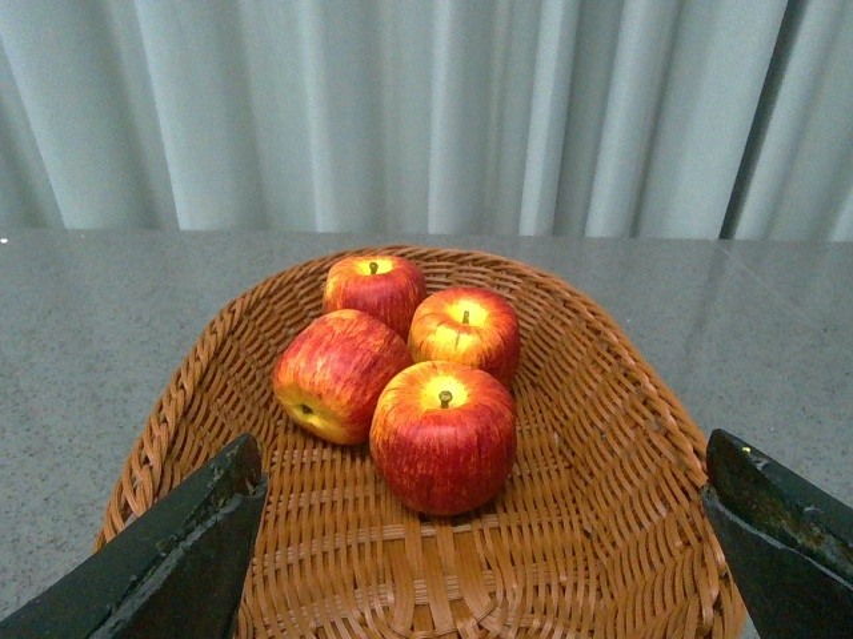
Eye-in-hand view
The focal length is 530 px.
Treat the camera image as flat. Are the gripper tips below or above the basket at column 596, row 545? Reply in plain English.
In the camera image, the gripper tips are above the basket at column 596, row 545.
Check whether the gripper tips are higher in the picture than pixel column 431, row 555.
Yes.
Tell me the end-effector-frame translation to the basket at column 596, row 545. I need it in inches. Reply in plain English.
The move that takes the tool tip to the basket at column 596, row 545, in its own frame, is 2.6 in to the right, 5.4 in down and 3.1 in forward.
